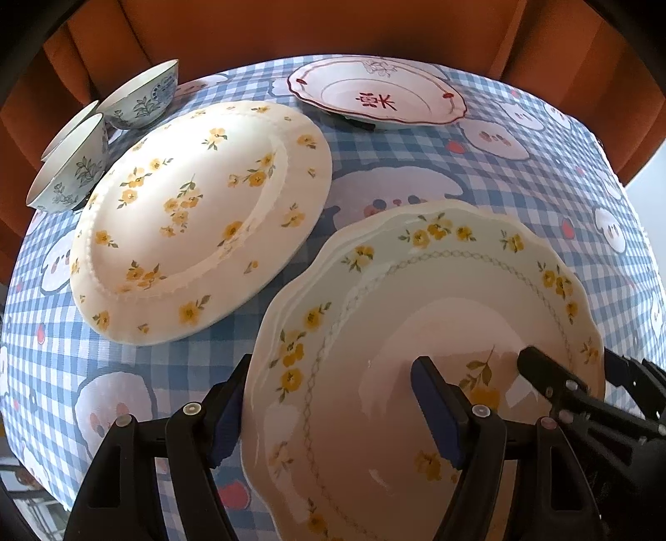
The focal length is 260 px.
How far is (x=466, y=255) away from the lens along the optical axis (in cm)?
12.8

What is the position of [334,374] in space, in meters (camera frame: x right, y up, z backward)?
(0.000, -0.037, -0.108)

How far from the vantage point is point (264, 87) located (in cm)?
23.2

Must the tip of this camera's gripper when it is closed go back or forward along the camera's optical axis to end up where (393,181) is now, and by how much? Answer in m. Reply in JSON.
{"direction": "forward", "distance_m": 0.041}

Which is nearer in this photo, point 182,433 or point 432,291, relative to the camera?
point 182,433

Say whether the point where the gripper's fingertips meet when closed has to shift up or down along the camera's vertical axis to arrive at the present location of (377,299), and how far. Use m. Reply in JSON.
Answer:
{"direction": "up", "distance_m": 0.031}

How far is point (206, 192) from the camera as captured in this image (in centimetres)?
15.6

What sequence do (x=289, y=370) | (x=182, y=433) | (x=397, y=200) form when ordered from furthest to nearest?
(x=397, y=200) > (x=289, y=370) > (x=182, y=433)

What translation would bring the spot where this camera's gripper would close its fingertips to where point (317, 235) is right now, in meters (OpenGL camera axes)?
(-0.010, 0.068, -0.022)

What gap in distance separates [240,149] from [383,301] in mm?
154

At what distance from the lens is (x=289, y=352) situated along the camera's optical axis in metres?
0.097

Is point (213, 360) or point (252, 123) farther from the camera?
point (252, 123)

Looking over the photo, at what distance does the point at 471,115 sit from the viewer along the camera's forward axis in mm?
226

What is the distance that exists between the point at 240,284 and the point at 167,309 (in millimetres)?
38

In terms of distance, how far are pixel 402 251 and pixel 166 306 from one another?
0.117 m

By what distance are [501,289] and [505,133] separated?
24.2 centimetres

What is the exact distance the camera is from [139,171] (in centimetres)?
15.0

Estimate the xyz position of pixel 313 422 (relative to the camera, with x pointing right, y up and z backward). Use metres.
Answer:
(-0.009, -0.055, -0.097)

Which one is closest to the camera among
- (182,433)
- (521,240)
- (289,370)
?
(182,433)

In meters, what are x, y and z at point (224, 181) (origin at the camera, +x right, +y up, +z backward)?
(-0.079, 0.078, -0.159)

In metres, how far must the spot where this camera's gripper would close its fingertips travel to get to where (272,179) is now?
0.111

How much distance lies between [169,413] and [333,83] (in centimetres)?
32.7

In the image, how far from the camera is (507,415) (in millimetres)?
109

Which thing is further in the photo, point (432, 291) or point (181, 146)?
point (181, 146)

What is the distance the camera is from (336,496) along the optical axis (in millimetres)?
84

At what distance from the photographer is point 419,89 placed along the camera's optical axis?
0.211 metres

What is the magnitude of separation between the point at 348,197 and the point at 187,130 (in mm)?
153
